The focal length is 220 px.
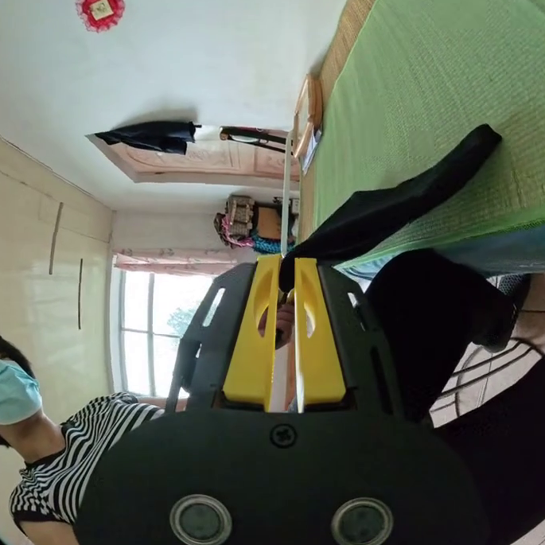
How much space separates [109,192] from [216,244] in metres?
2.345

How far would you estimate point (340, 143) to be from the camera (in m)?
0.867

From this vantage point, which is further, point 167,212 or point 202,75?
point 167,212

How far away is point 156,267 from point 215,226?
1610 mm

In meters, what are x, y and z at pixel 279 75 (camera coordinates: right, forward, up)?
(0.029, 1.200, 1.370)

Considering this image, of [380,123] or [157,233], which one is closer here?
[380,123]

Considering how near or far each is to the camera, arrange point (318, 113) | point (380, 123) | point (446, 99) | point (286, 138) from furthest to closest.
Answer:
point (286, 138) → point (318, 113) → point (380, 123) → point (446, 99)

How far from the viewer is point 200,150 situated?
2437mm

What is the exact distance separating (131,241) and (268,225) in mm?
3046

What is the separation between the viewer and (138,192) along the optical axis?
3.457 meters

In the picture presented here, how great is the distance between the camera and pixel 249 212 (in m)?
3.485

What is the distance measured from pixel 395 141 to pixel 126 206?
5081 mm

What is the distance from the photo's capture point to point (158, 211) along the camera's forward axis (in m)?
4.265

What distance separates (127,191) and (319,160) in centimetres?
370.7

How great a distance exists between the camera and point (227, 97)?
1.441m

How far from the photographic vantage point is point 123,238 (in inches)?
169.36

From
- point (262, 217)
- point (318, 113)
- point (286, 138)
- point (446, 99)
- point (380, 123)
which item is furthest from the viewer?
point (262, 217)

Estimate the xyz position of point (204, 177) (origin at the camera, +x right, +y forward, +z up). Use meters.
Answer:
(-1.011, 3.055, 1.393)

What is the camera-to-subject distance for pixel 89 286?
3.838 m

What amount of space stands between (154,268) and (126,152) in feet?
8.058

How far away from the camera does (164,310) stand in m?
4.615

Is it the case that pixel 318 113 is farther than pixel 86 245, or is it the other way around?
pixel 86 245

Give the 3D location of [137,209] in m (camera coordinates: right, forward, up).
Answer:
(-2.889, 4.189, 1.303)
